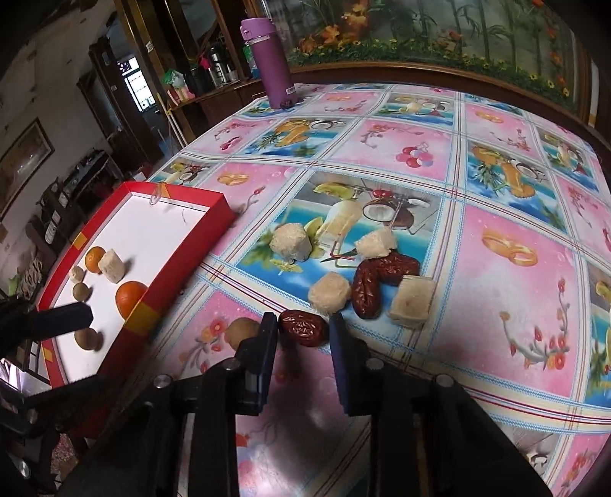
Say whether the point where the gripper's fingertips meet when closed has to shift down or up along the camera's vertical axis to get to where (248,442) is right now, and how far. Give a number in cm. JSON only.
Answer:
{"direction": "down", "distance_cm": 6.1}

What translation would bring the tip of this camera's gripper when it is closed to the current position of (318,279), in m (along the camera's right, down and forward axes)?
(0.009, -0.023, 0.020)

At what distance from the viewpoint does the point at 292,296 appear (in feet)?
0.479

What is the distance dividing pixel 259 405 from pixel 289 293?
0.287 feet

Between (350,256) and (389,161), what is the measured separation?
125mm

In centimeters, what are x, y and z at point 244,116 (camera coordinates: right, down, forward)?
(-12.2, -30.0, 42.1)

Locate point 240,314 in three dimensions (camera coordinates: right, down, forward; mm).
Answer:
(-41, 36, 147)

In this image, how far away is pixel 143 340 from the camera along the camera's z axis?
5.61 inches

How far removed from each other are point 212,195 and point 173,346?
0.433ft

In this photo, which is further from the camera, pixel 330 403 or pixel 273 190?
pixel 273 190

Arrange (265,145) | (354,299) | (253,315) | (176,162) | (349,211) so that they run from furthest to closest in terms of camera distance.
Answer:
(176,162) → (265,145) → (349,211) → (253,315) → (354,299)

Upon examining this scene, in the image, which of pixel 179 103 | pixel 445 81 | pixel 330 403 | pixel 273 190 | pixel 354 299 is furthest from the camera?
pixel 179 103

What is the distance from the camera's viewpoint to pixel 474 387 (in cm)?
8.4

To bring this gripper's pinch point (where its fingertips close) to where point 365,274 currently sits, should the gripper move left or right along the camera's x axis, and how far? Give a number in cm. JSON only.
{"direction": "right", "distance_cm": 3.3}

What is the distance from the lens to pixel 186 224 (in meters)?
0.219

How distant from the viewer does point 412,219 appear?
160 millimetres

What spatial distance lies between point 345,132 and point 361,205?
0.152 m

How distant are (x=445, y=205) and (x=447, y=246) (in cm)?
4.3

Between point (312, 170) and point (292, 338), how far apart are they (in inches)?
6.71

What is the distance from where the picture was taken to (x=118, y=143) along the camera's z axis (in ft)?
8.972

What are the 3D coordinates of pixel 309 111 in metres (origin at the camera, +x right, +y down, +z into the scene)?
(0.013, -0.257, 0.356)

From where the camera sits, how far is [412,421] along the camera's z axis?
4.9 cm

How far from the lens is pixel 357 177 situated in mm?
203

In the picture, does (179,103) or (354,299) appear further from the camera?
(179,103)

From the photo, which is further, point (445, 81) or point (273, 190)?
point (445, 81)

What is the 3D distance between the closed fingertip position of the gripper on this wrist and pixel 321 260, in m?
0.047

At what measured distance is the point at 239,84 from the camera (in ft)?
3.702
